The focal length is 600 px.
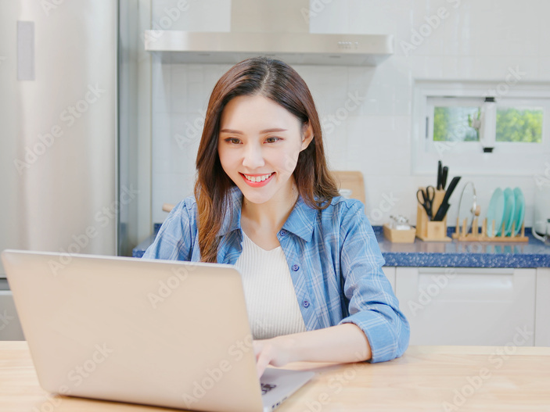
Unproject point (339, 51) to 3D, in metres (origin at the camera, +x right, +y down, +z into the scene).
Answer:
(0.26, -0.61, 2.38)

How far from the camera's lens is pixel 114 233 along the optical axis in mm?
2382

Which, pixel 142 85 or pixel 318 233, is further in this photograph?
pixel 142 85

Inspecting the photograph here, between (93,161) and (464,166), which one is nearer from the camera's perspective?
(93,161)

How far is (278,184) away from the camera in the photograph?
125cm

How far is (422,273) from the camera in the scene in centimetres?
235

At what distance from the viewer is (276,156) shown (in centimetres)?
121

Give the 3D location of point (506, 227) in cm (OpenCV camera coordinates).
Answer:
(104, 9, 270)

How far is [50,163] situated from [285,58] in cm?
109

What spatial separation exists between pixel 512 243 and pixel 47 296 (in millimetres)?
2286

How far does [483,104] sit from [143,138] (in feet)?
5.34

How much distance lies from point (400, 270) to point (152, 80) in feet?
4.66

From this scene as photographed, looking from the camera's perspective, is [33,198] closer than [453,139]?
Yes

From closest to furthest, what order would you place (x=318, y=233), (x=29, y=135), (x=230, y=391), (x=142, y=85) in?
1. (x=230, y=391)
2. (x=318, y=233)
3. (x=29, y=135)
4. (x=142, y=85)

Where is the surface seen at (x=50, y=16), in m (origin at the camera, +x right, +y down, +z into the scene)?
(-0.85, -0.71, 2.25)

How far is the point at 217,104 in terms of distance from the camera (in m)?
1.23

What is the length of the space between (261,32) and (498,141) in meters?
1.32

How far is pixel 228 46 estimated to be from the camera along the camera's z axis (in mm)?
2357

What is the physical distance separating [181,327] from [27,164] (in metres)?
1.77

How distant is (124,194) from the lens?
8.26 ft

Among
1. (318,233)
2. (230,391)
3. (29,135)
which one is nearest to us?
(230,391)

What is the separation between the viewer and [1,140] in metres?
2.27

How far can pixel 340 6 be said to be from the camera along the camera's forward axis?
279cm
